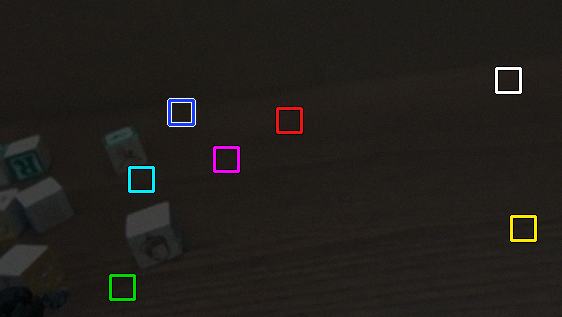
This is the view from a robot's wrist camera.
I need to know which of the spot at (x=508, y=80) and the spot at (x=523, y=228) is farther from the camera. the spot at (x=508, y=80)
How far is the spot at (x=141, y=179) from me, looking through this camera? about 574 mm
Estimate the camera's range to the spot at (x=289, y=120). about 594 mm
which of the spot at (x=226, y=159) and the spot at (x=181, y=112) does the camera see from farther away the spot at (x=181, y=112)
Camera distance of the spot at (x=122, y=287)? about 441 mm
